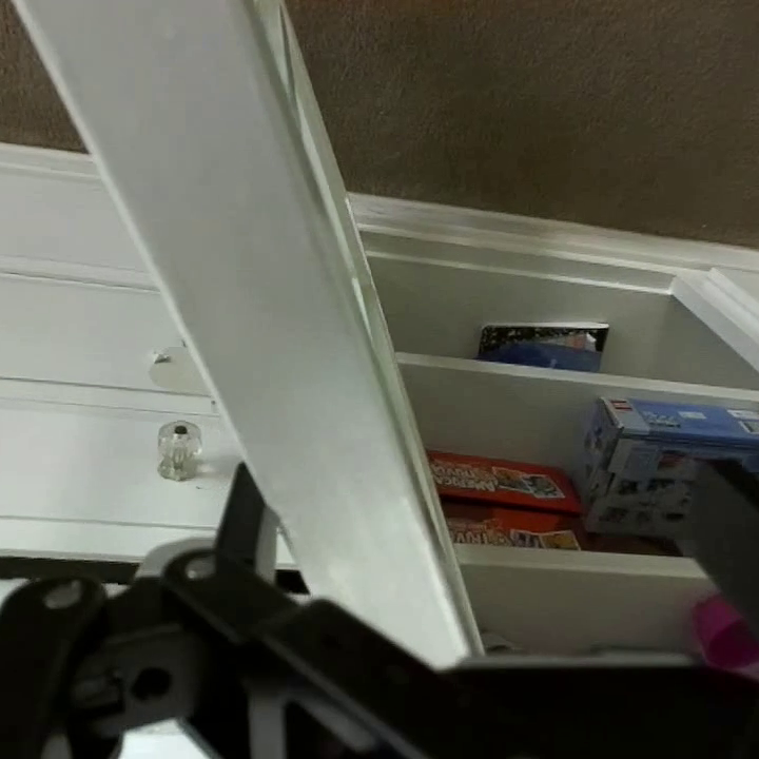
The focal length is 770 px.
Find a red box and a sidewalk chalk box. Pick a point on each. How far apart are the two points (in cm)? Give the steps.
Red box: pixel (489, 481), depth ≈ 83.3 cm
Sidewalk chalk box: pixel (654, 439), depth ≈ 79.5 cm
Difference in the image plane ≈ 16.9 cm
Depth difference = 83.3 - 79.5 = 3.8 cm
Distance = √(difference in the image plane² + depth difference²) = √(16.9² + 3.8²) = 17.3 cm
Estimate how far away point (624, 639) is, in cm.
59.8
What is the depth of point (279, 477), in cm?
13.7
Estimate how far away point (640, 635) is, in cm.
59.6
